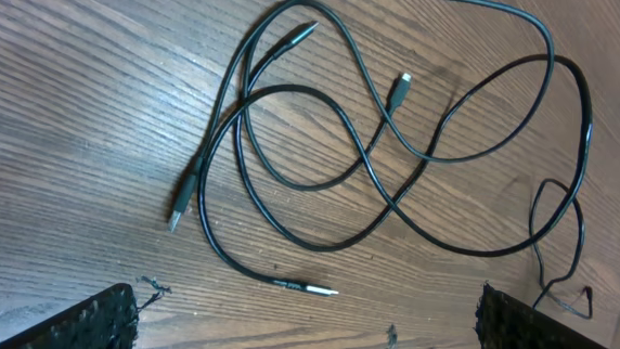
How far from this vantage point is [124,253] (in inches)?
8.38

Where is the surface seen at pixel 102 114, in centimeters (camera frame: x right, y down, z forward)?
(-11.7, -3.4, 19.8)

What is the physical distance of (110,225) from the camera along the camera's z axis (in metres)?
0.207

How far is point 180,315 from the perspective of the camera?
0.235m

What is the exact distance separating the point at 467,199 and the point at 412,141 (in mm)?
114

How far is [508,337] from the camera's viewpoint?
81 mm

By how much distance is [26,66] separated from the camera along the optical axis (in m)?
0.179

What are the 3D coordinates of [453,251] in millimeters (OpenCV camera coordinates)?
(159, 86, 386)

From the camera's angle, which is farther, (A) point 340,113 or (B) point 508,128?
(B) point 508,128

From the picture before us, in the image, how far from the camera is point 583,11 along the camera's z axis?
474mm

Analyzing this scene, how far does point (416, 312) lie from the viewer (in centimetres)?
36.6

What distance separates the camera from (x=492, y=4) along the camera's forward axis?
0.360 meters

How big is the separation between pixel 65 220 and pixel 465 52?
14.43 inches

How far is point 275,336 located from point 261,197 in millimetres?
114

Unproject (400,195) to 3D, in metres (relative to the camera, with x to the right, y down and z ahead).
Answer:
(0.085, 0.020, 0.329)

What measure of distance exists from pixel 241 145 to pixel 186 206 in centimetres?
5.4

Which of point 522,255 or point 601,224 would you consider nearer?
point 522,255

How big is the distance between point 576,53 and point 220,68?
0.499 m

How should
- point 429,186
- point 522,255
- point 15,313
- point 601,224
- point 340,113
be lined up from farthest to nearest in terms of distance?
point 601,224 → point 522,255 → point 429,186 → point 340,113 → point 15,313

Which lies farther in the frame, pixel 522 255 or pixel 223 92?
pixel 522 255

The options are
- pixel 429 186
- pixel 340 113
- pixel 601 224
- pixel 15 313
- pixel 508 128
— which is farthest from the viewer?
pixel 601 224

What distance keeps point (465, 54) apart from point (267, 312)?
310mm

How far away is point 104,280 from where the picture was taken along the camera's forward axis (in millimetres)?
209
